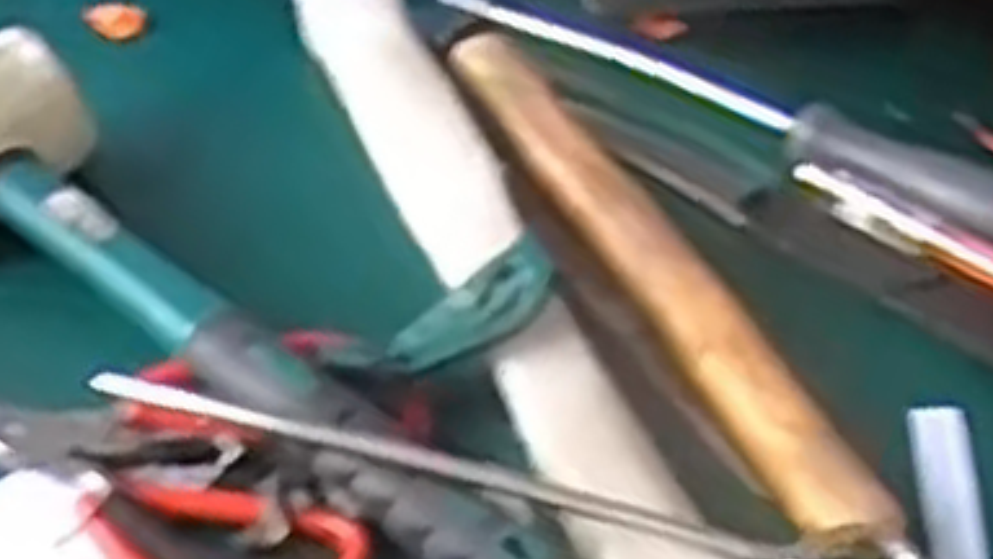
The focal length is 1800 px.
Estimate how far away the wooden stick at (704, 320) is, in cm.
53.8
